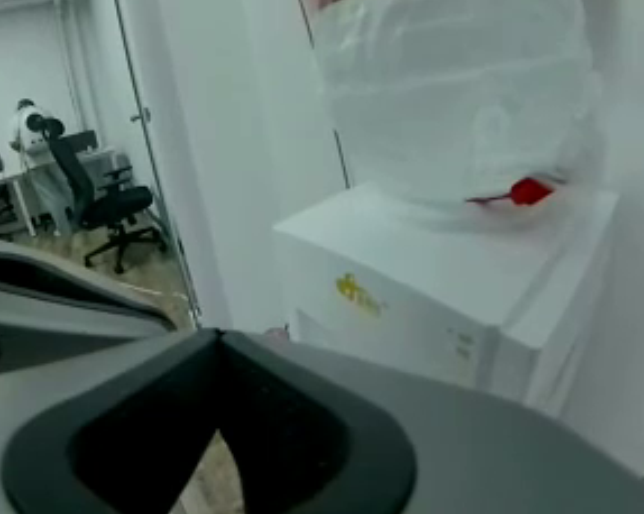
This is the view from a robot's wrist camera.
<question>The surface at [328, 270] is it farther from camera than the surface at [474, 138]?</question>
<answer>yes</answer>
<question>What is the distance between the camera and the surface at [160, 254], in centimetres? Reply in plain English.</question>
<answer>233.7 centimeters from the camera.</answer>
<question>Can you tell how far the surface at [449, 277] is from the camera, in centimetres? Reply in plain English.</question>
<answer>Maybe 26.3 centimeters.</answer>
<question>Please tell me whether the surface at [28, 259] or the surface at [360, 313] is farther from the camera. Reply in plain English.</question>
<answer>That would be the surface at [360, 313].</answer>
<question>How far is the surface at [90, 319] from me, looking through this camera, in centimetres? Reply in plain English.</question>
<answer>I'd say 9.3 centimeters.</answer>
